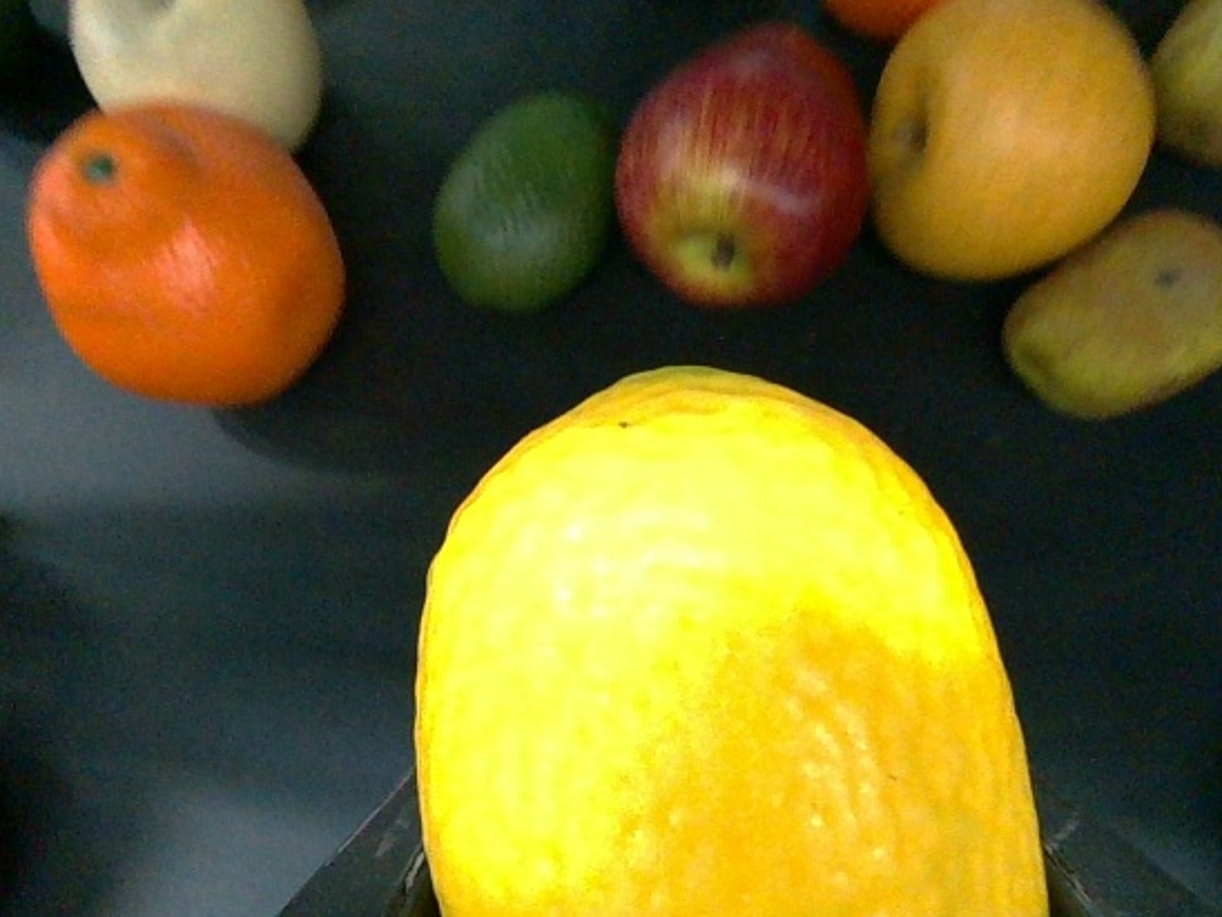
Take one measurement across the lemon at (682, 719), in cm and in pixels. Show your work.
Real size ≈ 4.9 cm
Edges: (415, 719), (1017, 719)
Size in pixels = 1017 − 415 = 602 px
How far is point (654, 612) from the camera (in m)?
0.065
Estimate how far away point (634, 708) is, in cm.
6.4
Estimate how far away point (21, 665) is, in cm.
31.9
